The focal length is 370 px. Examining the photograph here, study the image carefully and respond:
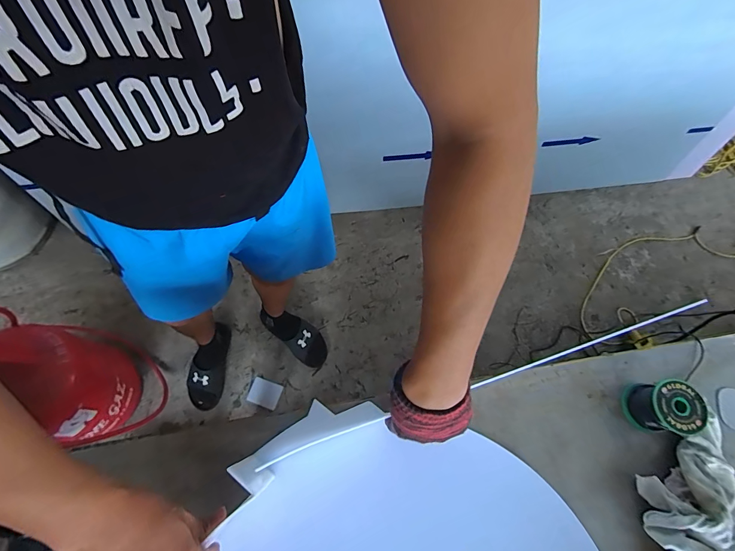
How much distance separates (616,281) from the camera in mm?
1448

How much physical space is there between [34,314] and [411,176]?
4.731ft

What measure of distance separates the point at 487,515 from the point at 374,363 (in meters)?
0.778

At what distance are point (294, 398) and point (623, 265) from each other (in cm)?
137.9

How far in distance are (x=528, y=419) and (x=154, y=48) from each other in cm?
59.6

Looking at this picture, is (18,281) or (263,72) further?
(18,281)

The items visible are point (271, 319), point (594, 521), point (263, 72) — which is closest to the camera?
point (263, 72)

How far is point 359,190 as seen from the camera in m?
1.375

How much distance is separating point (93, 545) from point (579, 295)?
1.528m

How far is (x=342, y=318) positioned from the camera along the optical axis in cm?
135.4

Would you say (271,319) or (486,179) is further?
(271,319)

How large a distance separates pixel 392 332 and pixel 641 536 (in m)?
0.910

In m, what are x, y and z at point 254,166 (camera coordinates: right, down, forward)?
(-0.117, -0.113, 0.380)

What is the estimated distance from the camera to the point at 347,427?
511 mm

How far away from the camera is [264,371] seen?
4.173ft

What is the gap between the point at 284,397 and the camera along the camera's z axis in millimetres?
1236

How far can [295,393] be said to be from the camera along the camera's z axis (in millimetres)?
1241

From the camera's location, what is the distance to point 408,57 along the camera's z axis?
0.773 feet

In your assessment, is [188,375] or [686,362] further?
[188,375]

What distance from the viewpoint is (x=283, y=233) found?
2.112ft

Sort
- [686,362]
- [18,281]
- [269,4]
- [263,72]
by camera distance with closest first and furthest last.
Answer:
[269,4]
[263,72]
[686,362]
[18,281]

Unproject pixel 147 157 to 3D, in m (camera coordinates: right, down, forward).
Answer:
(-0.167, -0.089, 0.278)

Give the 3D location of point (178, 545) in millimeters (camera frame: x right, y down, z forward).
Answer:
(-176, 251, 341)
